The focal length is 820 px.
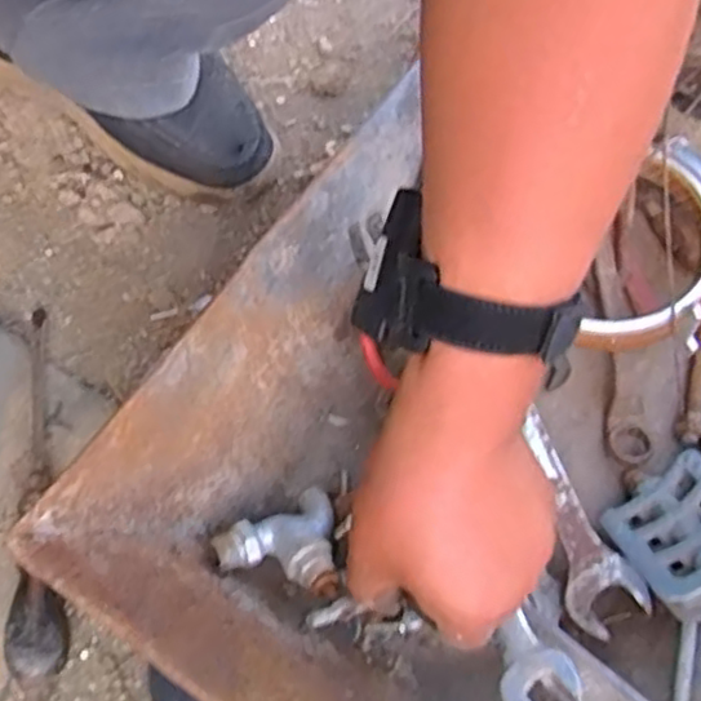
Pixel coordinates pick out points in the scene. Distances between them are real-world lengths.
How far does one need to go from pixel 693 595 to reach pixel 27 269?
1.484 ft

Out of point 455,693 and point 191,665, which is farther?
point 455,693

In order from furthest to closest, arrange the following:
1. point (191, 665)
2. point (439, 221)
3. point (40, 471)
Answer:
point (40, 471), point (191, 665), point (439, 221)

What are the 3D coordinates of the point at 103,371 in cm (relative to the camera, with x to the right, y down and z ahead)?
(-15.9, 1.3, 52.0)

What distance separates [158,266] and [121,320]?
48 mm

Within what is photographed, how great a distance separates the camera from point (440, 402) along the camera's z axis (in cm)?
31.6

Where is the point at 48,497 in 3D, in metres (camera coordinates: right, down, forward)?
(-0.140, 0.068, 0.371)

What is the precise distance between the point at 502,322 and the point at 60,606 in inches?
11.86

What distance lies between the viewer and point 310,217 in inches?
18.31

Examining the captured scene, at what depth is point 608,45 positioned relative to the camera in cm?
25.9

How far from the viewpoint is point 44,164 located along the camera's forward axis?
1.938ft

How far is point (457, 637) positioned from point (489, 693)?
116mm

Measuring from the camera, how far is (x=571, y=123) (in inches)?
10.69

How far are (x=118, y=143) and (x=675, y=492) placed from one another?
427 millimetres

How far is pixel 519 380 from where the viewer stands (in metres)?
0.320

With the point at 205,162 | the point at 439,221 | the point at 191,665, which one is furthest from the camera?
the point at 205,162

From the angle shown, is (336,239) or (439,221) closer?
(439,221)

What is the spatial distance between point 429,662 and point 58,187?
405 millimetres

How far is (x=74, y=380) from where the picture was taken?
0.518m

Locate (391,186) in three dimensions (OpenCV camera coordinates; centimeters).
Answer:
(2.5, -10.0, 51.2)

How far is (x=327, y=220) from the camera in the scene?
47.6 cm

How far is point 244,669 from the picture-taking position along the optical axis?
369mm

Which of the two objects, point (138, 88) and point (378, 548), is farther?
point (138, 88)
